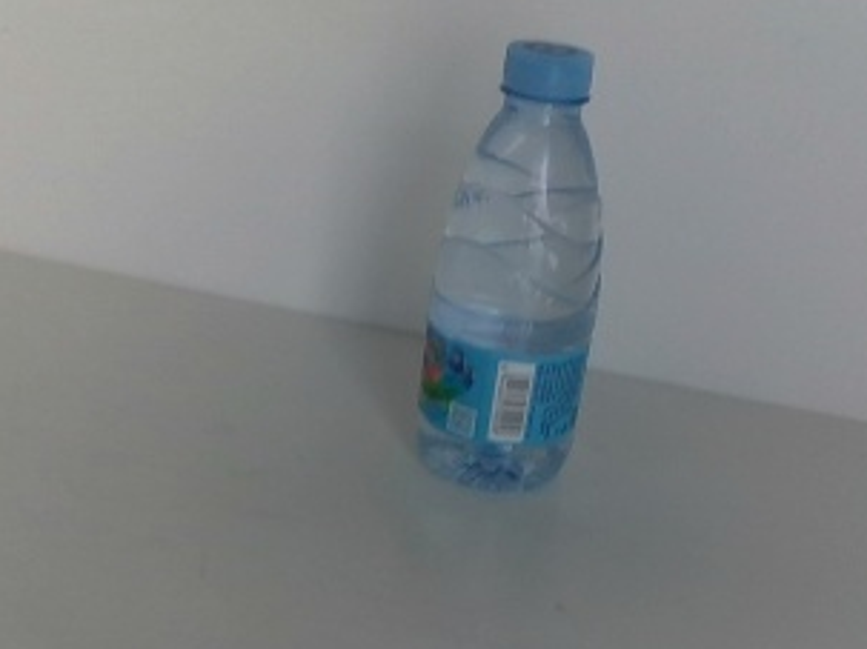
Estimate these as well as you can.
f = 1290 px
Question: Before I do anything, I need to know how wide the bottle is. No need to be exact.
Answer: 0.06 metres

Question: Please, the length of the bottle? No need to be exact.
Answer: 0.17 metres

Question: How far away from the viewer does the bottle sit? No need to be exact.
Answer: 0.49 metres

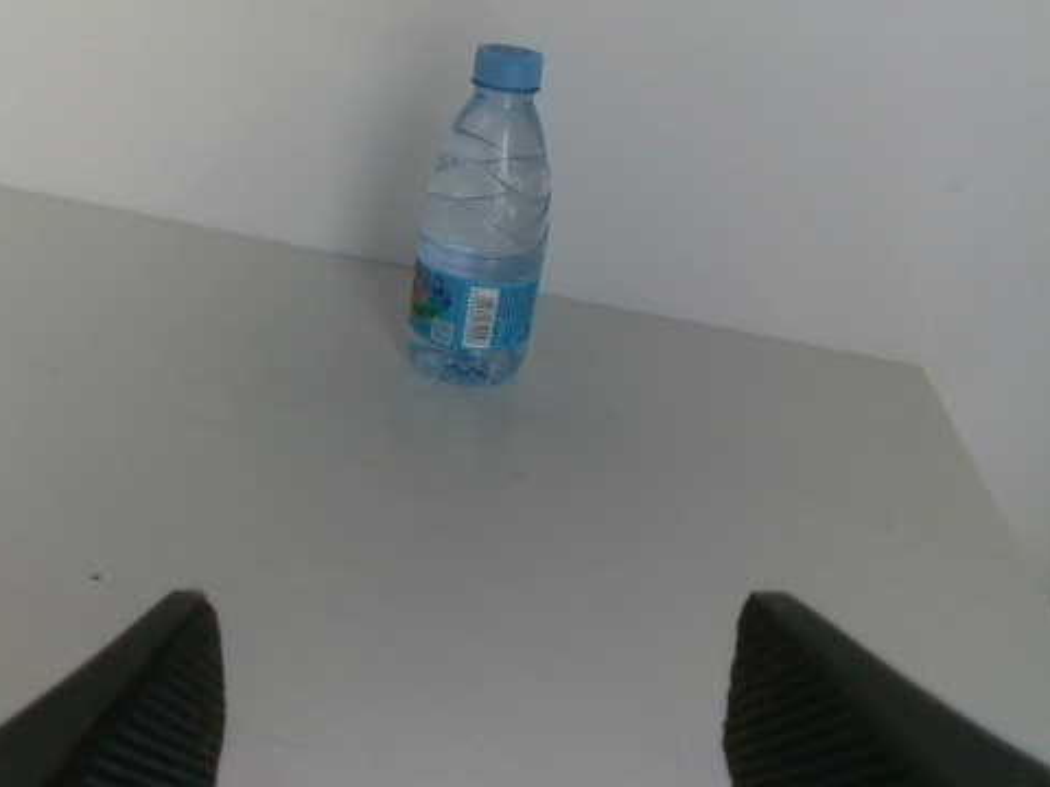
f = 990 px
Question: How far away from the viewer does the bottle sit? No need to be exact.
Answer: 0.48 metres

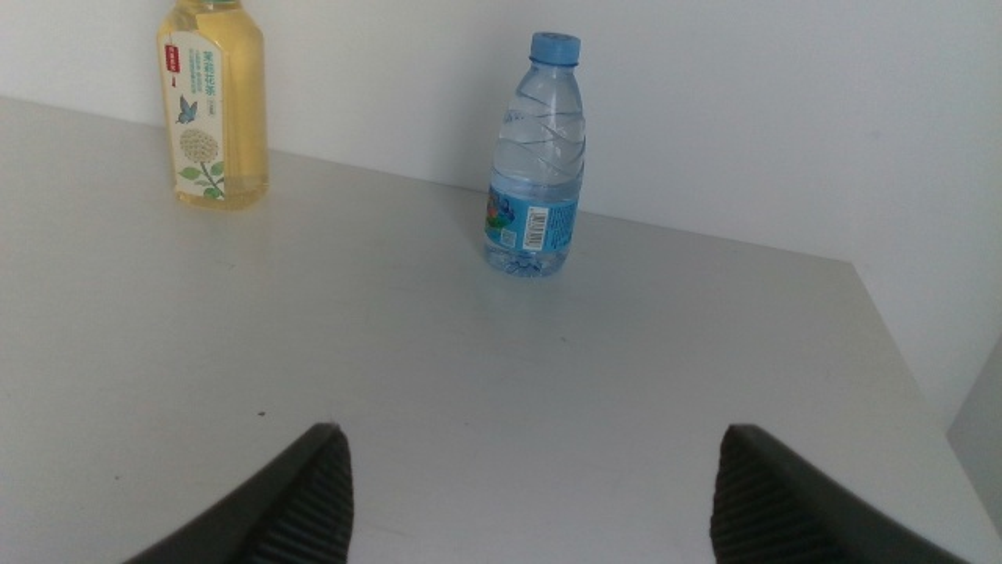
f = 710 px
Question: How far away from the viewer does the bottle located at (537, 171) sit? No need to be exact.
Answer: 0.48 metres

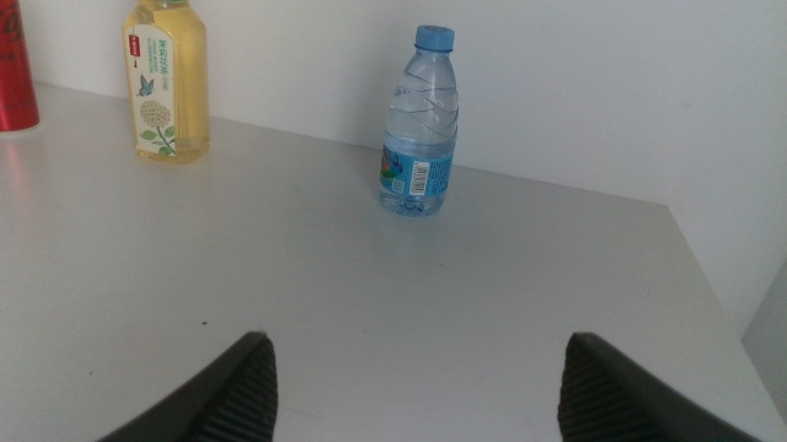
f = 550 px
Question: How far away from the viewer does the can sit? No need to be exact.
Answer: 0.56 metres

